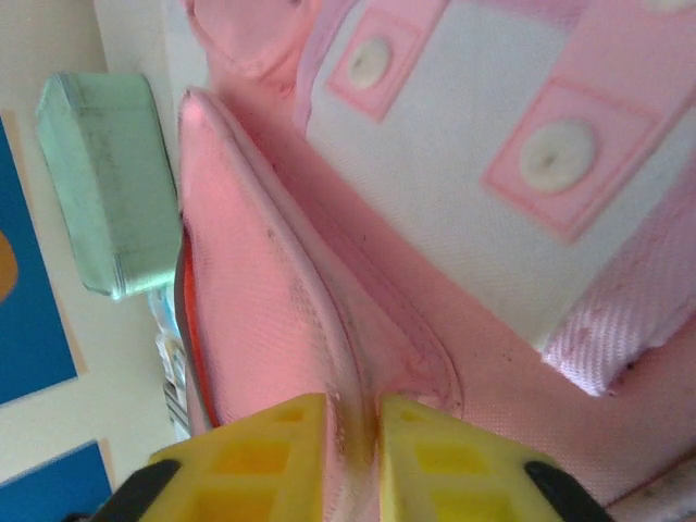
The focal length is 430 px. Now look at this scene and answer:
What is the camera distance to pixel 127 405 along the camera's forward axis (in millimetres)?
752

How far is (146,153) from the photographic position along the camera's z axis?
0.481 meters

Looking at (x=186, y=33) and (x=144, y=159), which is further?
(x=144, y=159)

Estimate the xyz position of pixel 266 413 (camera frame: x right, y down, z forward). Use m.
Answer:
(-0.015, 0.029, 0.080)

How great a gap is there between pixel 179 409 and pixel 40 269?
0.323 m

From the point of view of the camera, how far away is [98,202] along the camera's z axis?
1.495 feet

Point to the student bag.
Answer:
[261,317]

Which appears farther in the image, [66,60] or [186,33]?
[66,60]

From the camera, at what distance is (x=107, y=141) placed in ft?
1.502

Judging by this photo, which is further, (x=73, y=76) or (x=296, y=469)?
(x=73, y=76)

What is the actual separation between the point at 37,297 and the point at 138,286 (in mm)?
255

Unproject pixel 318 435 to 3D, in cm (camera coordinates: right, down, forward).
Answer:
(-0.5, 3.0, 7.3)

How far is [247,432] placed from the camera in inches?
2.86

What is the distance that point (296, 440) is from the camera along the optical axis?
70 millimetres

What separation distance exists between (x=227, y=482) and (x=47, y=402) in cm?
77.6

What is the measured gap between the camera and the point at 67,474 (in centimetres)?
70.4

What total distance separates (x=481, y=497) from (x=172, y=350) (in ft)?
2.247

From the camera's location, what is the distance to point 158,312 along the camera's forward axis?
2.164 feet
